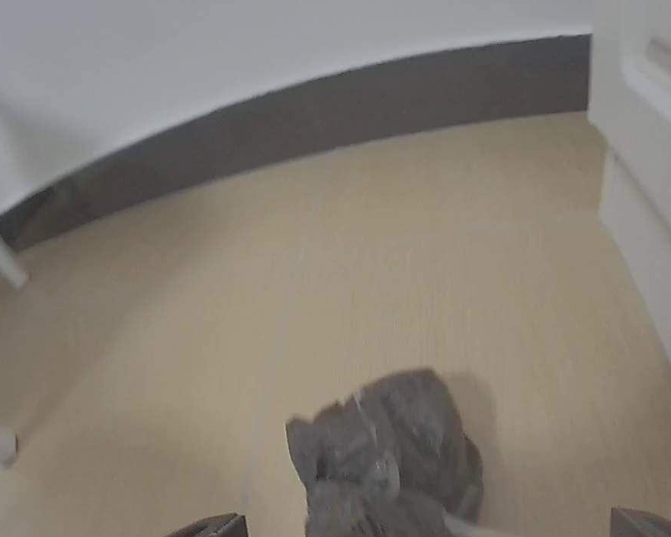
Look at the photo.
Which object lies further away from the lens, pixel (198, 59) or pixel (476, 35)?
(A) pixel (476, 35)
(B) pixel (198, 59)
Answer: (B)
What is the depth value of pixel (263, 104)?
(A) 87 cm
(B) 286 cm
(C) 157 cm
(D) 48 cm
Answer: (D)
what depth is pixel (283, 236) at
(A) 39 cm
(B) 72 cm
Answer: (A)
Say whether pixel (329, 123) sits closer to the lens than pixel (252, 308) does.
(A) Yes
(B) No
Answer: (B)
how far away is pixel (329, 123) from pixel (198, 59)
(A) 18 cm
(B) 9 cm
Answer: (A)
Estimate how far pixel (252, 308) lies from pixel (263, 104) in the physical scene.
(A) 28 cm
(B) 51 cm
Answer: (A)
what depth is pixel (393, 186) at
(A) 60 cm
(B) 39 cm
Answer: (B)
